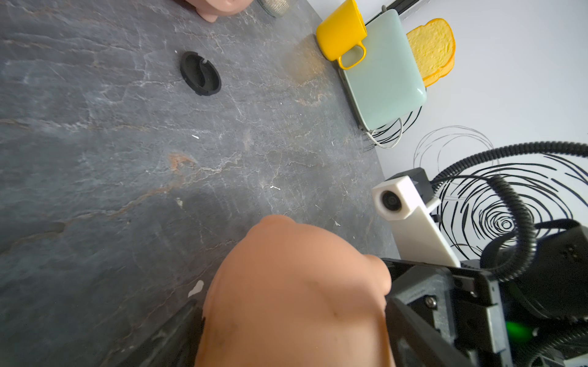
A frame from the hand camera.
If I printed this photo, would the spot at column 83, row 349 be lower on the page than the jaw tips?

yes

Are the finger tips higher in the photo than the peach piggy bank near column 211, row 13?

no

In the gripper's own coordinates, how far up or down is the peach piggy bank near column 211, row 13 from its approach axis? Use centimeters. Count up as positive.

13.6

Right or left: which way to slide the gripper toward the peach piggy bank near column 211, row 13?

left

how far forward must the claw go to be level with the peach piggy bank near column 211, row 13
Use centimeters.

17.7

